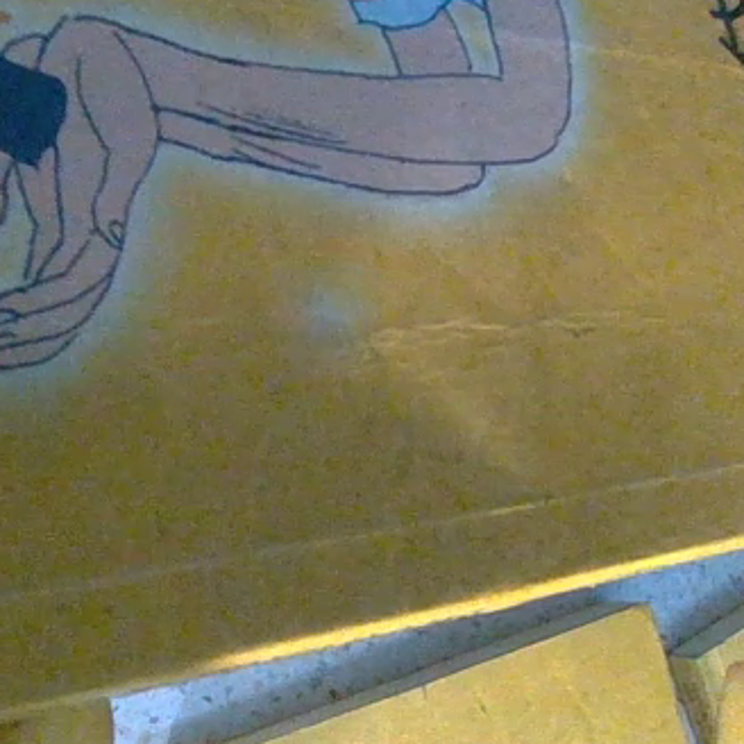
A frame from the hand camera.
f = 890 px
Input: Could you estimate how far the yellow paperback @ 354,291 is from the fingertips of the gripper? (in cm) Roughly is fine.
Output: 4
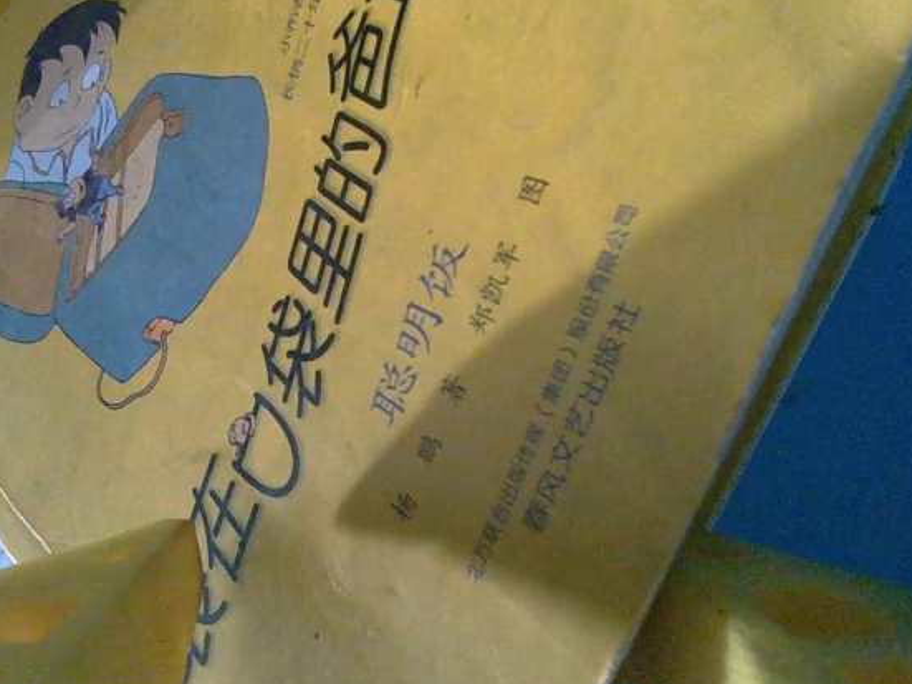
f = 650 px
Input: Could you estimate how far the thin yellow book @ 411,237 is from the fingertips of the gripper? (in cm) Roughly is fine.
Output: 4
